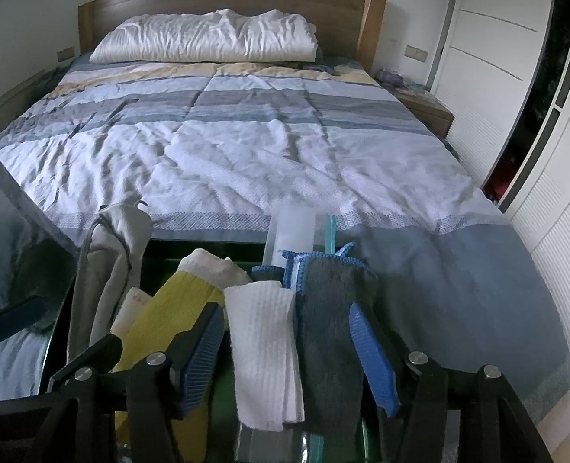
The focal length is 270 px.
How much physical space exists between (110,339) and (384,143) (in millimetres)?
602

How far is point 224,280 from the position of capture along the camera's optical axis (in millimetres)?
206

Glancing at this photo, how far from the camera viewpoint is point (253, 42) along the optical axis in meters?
0.89

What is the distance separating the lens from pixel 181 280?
0.21 meters

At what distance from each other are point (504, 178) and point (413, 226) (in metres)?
1.22

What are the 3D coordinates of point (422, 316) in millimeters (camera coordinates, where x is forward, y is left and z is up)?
(265, -156, -95)

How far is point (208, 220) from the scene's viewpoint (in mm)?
335

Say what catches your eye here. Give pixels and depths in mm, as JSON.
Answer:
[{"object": "translucent white tube", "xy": [291, 232], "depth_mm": 282}, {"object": "white waffle cloth", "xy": [265, 344], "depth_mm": 170}, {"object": "white pillow", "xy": [204, 41], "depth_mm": 871}, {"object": "striped quilt", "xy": [239, 145], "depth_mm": 468}]

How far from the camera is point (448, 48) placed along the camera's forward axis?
3.947ft

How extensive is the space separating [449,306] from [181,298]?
299 millimetres

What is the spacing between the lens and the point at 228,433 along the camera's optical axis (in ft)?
0.56

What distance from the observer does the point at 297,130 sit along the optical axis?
54.3 cm

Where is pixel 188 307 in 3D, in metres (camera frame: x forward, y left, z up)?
(0.186, 0.073, -0.057)

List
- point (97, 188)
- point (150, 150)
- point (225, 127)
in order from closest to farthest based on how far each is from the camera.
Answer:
1. point (97, 188)
2. point (150, 150)
3. point (225, 127)

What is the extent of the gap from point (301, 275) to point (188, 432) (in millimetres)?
158

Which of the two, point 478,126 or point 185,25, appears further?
point 478,126

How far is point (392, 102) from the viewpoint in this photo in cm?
80.0

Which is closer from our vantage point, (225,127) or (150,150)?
(150,150)
